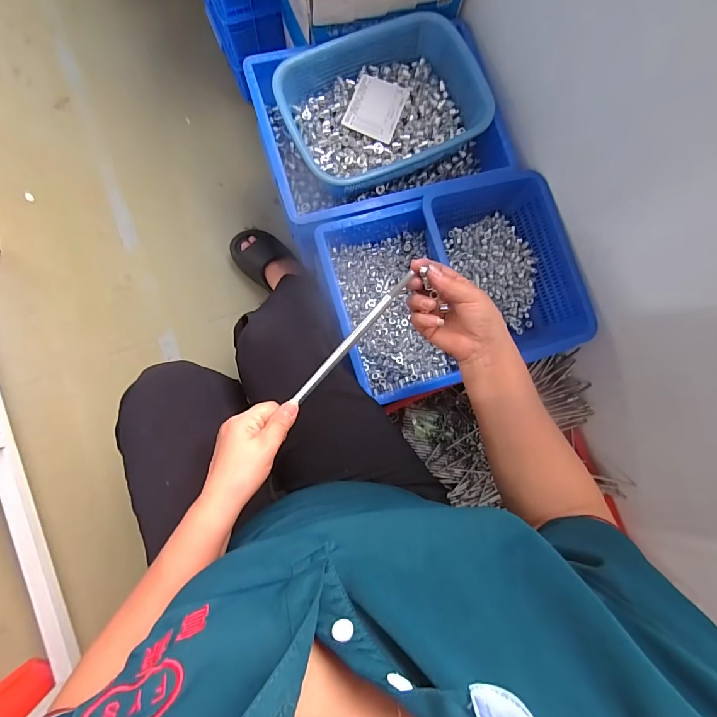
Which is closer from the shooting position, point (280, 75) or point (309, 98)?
point (280, 75)

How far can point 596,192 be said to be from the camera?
612 millimetres

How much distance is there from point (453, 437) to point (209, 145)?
0.909 metres

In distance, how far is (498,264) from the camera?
0.673 meters

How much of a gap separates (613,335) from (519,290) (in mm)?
174

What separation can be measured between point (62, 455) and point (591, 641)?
987 millimetres

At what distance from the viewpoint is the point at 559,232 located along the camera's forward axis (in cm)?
63.9

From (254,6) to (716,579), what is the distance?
1311 millimetres

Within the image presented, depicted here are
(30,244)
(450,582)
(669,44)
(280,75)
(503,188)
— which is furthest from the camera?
(30,244)

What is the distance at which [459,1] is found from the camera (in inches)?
26.31

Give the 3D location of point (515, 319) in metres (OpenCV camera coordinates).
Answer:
(0.293, -0.073, 0.696)

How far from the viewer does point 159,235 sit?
34.65 inches

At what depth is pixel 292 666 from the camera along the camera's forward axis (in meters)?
0.160

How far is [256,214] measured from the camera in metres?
0.925

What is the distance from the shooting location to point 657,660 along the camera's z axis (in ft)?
0.586

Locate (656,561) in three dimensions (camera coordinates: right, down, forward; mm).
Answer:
(556, 378, 695)

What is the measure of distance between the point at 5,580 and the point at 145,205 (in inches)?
35.84

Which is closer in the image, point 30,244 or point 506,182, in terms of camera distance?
point 506,182

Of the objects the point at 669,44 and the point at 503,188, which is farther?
the point at 503,188

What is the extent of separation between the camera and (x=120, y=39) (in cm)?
92.7

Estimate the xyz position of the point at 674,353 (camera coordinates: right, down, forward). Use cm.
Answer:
(46.1, -0.8, 54.4)

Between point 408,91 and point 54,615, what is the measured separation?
1.134 meters

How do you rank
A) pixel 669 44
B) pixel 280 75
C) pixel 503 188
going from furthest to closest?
pixel 503 188, pixel 280 75, pixel 669 44
